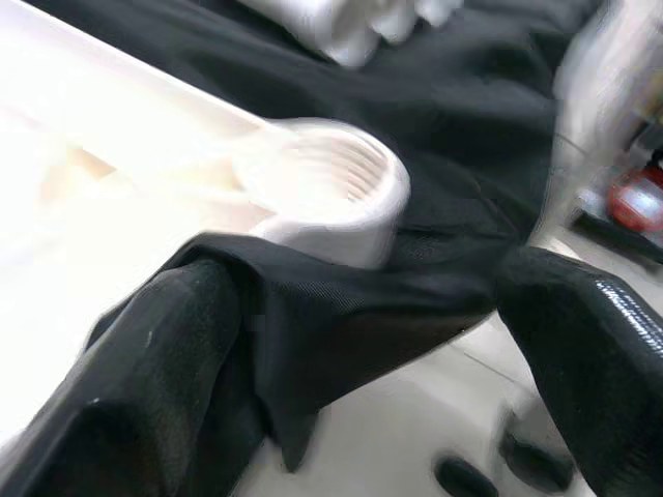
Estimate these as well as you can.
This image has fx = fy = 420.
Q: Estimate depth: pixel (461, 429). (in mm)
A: 812 mm
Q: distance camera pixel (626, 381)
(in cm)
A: 6.1 cm
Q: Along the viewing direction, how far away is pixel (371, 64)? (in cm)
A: 25.2 cm
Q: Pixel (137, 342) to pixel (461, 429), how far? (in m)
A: 0.867 m
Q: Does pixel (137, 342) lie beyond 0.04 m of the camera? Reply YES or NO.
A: YES
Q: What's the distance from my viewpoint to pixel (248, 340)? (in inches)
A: 3.8 in
